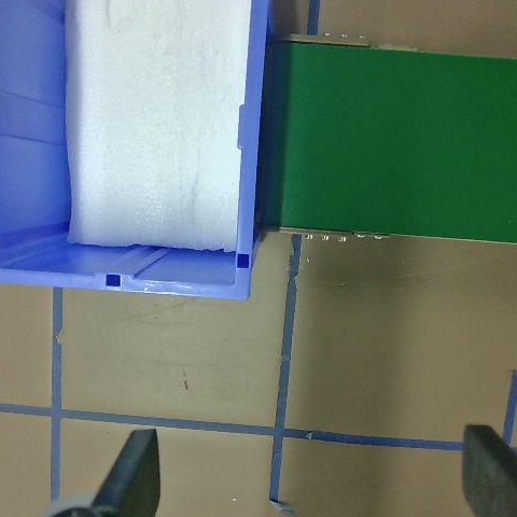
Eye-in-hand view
[request] Does the end effector need a leftward or rightward shift to align with the blue bin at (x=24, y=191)?
[reply] Left!
[request] How far forward must the end effector still travel before its fingertips draw level with the blue bin?
[reply] The blue bin: 24.9 cm.
